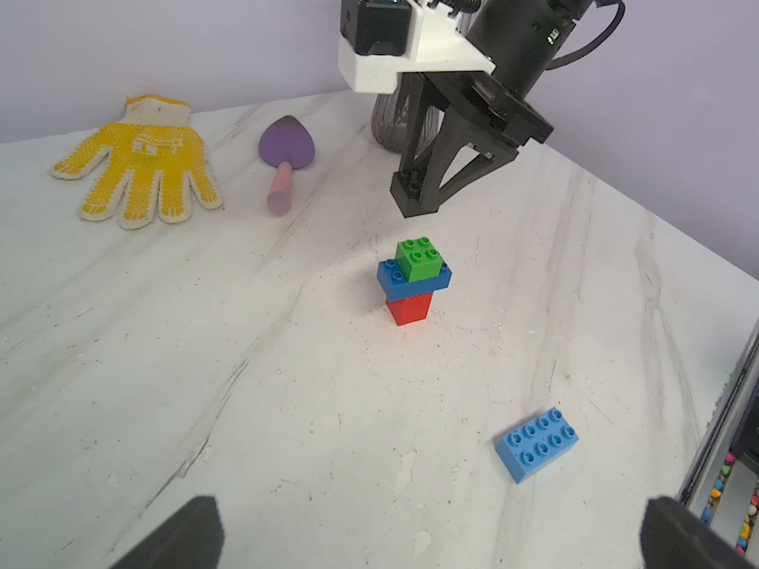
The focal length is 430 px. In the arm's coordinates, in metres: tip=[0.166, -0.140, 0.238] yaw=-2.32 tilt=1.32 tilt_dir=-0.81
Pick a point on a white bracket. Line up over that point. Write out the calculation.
White bracket: at (436, 51)
Going straight down, the gripper lands: below the picture
Offset right in the picture ≈ -0.006 m
Offset up in the picture ≈ 0.239 m
Picture right, in the arm's axes = (cos(yaw), sin(yaw)) = (cos(-2.32), sin(-2.32)) = (-0.681, -0.732)
Picture up, in the arm's axes = (-sin(yaw), cos(yaw)) = (0.732, -0.681)
Move = offset right · picture right + offset up · picture up = -0.006 · (-0.681, -0.732) + 0.239 · (0.732, -0.681) = (0.179, -0.158) m
Target = tip + move = (0.166, -0.140) + (0.179, -0.158) = (0.345, -0.298) m
Length of the move = √(0.179² + (-0.158)²) = 0.239 m
Lined up before the move (within 0.02 m)? 0.239 ≥ 0.02, so no
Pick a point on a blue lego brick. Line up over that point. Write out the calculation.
Blue lego brick: at (534, 444)
Going straight down, the gripper lands: below the picture
Offset right in the picture ≈ 0.127 m
Offset up in the picture ≈ 0.139 m
Picture right, in the arm's axes = (cos(yaw), sin(yaw)) = (cos(-2.32), sin(-2.32)) = (-0.681, -0.732)
Picture up, in the arm's axes = (-sin(yaw), cos(yaw)) = (0.732, -0.681)
Move = offset right · picture right + offset up · picture up = 0.127 · (-0.681, -0.732) + 0.139 · (0.732, -0.681) = (0.015, -0.188) m
Target = tip + move = (0.166, -0.140) + (0.015, -0.188) = (0.181, -0.328) m
Length of the move = √(0.015² + (-0.188)²) = 0.189 m
Lined up before the move (within 0.02 m)? 0.189 ≥ 0.02, so no
